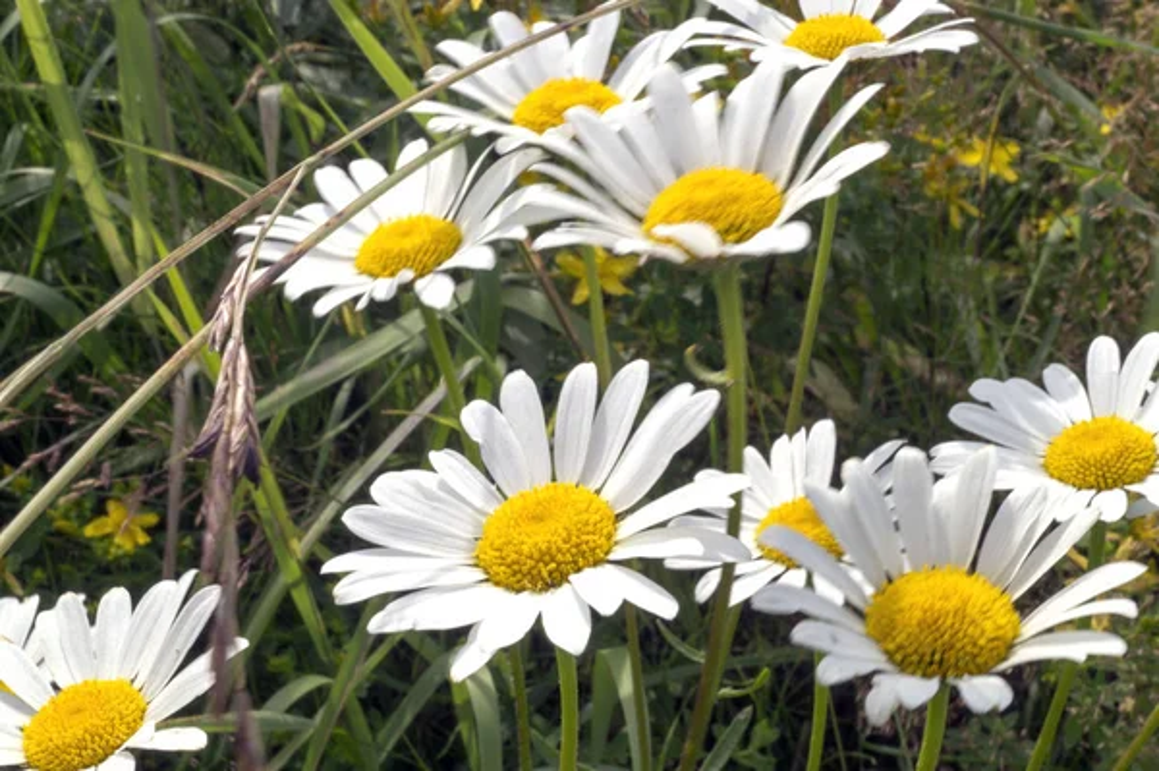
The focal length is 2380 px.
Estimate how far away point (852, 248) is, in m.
0.449
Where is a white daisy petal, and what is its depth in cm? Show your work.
Pixel: (1063, 648)
Opposite edges: (995, 667), (1121, 640)
Size in pixels = sqrt((1121 - 995)**2 + (667 - 640)**2) = 129 px
Actual size ~ 1.3 cm
Distance from the camera = focal length * actual size / size in pixels = 2380 * 1.3 / 129 = 24.0 cm
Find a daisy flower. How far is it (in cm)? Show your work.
Pixel: (536, 516)
Opposite edges: (339, 601), (717, 400)
Size in pixels = sqrt((717 - 339)**2 + (601 - 400)**2) = 428 px
Actual size ~ 5.0 cm
Distance from the camera = focal length * actual size / size in pixels = 2380 * 5.0 / 428 = 27.8 cm
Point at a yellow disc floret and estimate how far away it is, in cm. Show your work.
Pixel: (943, 623)
Opposite edges: (866, 617), (1020, 628)
Size in pixels = sqrt((1020 - 866)**2 + (628 - 617)**2) = 154 px
Actual size ~ 1.7 cm
Distance from the camera = focal length * actual size / size in pixels = 2380 * 1.7 / 154 = 26.3 cm
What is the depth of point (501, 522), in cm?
28.2
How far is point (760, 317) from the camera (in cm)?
44.3
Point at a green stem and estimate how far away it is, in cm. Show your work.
Pixel: (812, 317)
Opposite edges: (791, 433), (835, 194)
Size in pixels = sqrt((835 - 791)**2 + (433 - 194)**2) = 243 px
Actual size ~ 3.2 cm
Distance from the camera = focal length * actual size / size in pixels = 2380 * 3.2 / 243 = 31.3 cm
